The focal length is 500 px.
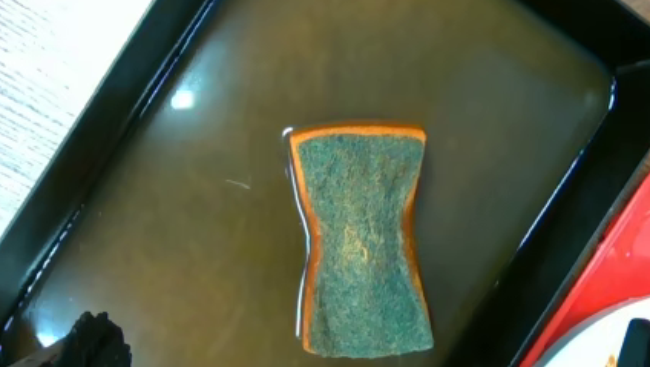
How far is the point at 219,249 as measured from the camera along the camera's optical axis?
223 mm

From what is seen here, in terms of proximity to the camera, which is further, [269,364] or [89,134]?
[269,364]

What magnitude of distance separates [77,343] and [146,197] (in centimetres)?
13.9

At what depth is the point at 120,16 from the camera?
0.217m

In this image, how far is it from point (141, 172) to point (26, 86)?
0.059 metres

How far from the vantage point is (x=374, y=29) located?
0.708 ft

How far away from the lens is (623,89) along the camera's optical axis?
0.695 ft

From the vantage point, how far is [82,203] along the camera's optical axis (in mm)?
219

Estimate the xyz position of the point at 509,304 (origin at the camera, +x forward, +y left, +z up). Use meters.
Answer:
(0.213, -0.081, -0.053)

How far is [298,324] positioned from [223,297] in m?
0.035

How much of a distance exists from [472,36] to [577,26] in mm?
46

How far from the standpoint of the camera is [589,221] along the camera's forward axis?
0.194m

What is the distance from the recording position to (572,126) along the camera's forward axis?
0.221 metres

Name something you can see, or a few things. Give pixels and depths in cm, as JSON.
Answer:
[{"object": "sponge", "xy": [361, 240], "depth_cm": 19.3}]

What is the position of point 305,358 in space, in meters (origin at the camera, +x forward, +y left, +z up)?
(0.229, 0.008, -0.079)

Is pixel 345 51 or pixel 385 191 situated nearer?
pixel 385 191

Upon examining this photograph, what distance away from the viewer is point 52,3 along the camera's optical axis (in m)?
0.216
